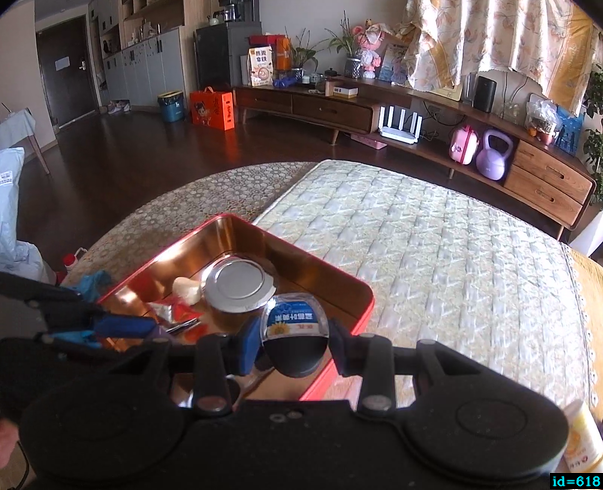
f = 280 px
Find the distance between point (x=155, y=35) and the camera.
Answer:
208 cm.
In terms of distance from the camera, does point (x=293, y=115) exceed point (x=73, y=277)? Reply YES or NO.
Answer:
YES.
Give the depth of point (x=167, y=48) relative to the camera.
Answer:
202 cm.
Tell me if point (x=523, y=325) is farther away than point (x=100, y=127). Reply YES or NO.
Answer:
NO.
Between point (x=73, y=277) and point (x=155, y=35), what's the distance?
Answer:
330 cm.
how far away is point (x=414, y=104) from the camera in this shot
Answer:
143 cm.
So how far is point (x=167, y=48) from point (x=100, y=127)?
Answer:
149 cm.
